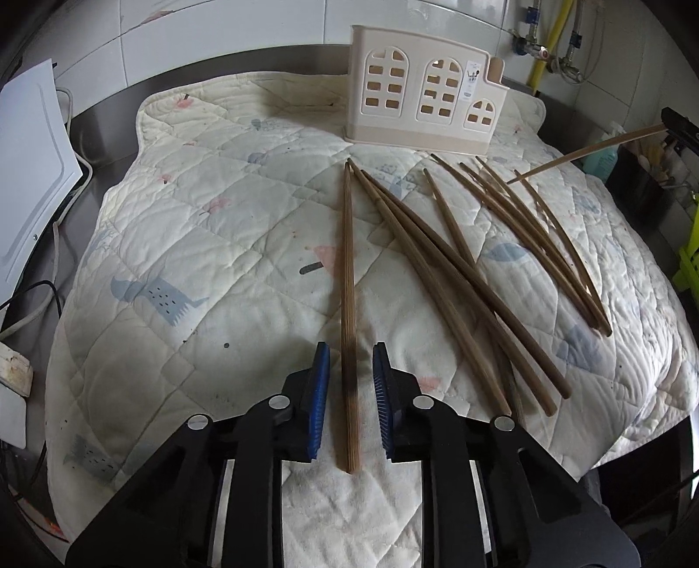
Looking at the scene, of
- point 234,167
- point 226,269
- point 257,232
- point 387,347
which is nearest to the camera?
point 387,347

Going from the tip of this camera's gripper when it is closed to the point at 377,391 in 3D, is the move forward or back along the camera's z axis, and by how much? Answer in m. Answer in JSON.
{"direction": "back", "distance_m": 0.028}

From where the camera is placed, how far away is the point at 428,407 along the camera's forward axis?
0.074m

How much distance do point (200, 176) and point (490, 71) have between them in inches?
14.70

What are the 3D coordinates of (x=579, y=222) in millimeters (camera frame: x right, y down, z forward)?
(279, -74, 237)

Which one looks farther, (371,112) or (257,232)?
(371,112)

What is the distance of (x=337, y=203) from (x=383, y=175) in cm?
6.4

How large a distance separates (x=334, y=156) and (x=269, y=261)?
15.1cm

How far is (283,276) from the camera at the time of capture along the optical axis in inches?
6.19

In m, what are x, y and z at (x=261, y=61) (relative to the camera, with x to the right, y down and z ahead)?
(-0.130, -0.317, 0.274)

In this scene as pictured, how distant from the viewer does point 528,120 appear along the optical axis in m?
0.419

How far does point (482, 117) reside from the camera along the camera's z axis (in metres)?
0.253

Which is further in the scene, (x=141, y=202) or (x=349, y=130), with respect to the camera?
(x=349, y=130)

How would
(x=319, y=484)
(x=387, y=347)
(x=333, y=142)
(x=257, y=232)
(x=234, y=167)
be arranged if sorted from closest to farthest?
(x=319, y=484)
(x=387, y=347)
(x=257, y=232)
(x=234, y=167)
(x=333, y=142)

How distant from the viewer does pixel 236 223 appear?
184 millimetres

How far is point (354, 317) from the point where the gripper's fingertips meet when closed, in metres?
0.021

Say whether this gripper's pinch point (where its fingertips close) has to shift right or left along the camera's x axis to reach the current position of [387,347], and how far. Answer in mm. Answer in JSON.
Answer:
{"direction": "right", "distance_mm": 18}

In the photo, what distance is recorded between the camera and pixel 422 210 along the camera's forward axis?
20.7cm

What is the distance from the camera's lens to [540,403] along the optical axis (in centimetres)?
11.3

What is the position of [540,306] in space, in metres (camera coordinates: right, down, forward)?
(0.135, 0.018, 0.158)

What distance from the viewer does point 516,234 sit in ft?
0.666

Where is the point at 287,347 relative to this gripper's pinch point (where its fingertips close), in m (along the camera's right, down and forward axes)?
(-0.032, -0.002, 0.000)

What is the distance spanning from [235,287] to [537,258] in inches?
9.08

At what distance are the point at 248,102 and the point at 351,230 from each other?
302mm

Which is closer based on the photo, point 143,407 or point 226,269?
point 143,407

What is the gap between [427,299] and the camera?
156 millimetres

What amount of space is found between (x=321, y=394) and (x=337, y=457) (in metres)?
0.037
